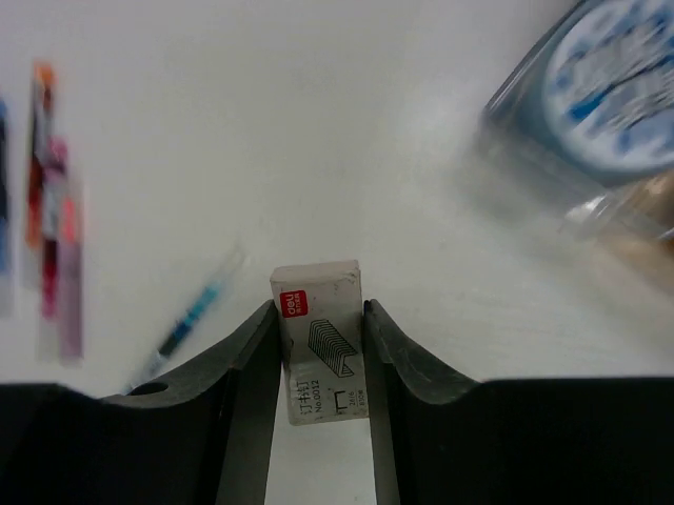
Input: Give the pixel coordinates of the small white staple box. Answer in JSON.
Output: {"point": [319, 346]}
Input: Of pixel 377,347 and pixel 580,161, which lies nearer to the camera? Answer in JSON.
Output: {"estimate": "pixel 377,347"}
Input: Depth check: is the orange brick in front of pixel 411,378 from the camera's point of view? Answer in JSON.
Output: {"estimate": null}
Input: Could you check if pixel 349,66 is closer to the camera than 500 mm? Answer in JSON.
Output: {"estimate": true}
